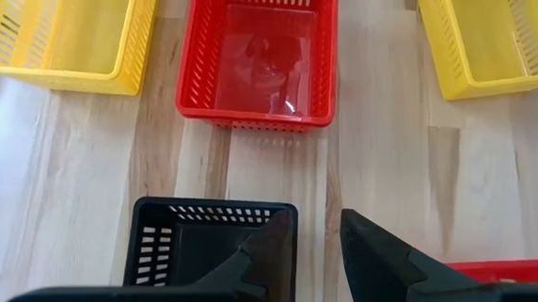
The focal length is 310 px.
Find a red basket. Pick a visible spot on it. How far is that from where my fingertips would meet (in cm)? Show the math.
Where the fingertips would meet: at (320, 225), depth ≈ 11.0 cm
Red basket: at (257, 84), depth ≈ 29.1 cm
Ahead = object depth − fingertip depth = 29.1 − 11.0 = 18.1 cm
Right of the fingertips ≈ -4.3 cm
Down from the fingertips ≈ -10.3 cm
Straight-line distance = √(ahead² + right² + down²) = √(18.1² + (-4.3)² + (-10.3)²) = 21.3 cm
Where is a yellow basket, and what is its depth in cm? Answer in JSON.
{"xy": [69, 45], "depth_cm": 29.3}
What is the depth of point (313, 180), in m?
0.275
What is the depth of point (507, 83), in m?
0.248
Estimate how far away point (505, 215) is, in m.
0.274
